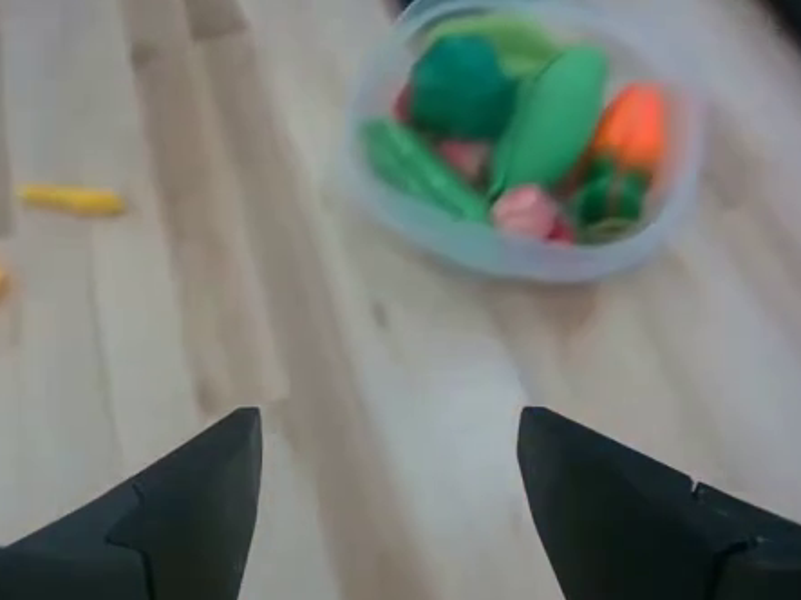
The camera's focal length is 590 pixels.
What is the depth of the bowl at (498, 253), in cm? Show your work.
Actual size ~ 17.8 cm
Edge pixels: (349, 120), (702, 157)
Size in pixels = sqrt((702 - 349)**2 + (157 - 120)**2) = 355 px
Distance = focal length * actual size / size in pixels = 590 * 17.8 / 355 = 29.6 cm
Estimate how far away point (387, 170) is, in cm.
30.0
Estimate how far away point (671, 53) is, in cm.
36.4
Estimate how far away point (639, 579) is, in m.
0.071
